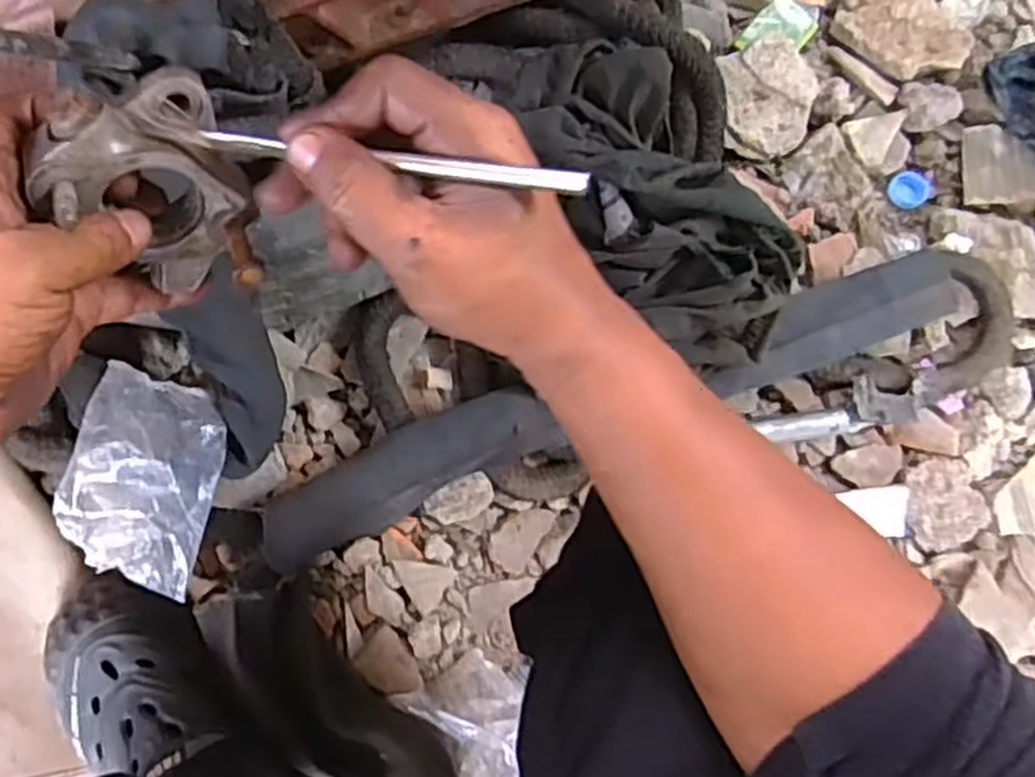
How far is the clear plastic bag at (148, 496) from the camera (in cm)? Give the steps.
Opposite edges: (172, 382), (109, 570)
True size across the view ≈ 13.7 cm
Size in pixels = √((172 - 109)² + (570 - 382)²) = 198 px
Focal length ≈ 830 px
Depth = focal length · true size / size in pixels = 830 · 13.7 / 198 = 57.4 cm
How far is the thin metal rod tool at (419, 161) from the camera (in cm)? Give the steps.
Opposite edges: (198, 141), (591, 185)
True size across the view ≈ 13.8 cm
Size in pixels = √((591 - 198)² + (185 - 141)²) = 395 px
Depth = focal length · true size / size in pixels = 830 · 13.8 / 395 = 29.0 cm
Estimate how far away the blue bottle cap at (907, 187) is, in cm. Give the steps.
Opposite edges: (885, 190), (935, 190)
True size across the view ≈ 4.7 cm
Size in pixels = 935 - 885 = 50 px
Depth = focal length · true size / size in pixels = 830 · 4.7 / 50 = 78.0 cm
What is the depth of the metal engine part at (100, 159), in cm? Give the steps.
Opposite edges: (59, 99), (245, 216)
True size across the view ≈ 8.4 cm
Size in pixels = √((245 - 59)² + (216 - 99)²) = 220 px
Depth = focal length · true size / size in pixels = 830 · 8.4 / 220 = 31.7 cm
